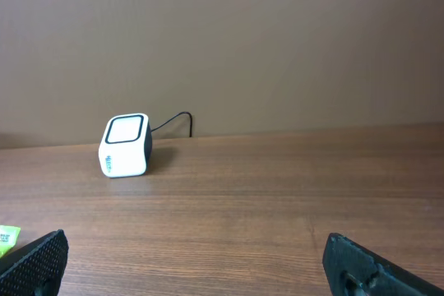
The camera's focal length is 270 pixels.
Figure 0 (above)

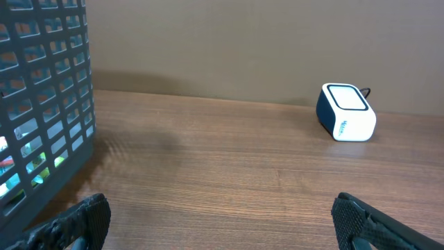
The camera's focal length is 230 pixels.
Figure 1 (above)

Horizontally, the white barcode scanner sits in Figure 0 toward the left.
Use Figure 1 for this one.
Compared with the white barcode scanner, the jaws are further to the left in the image.
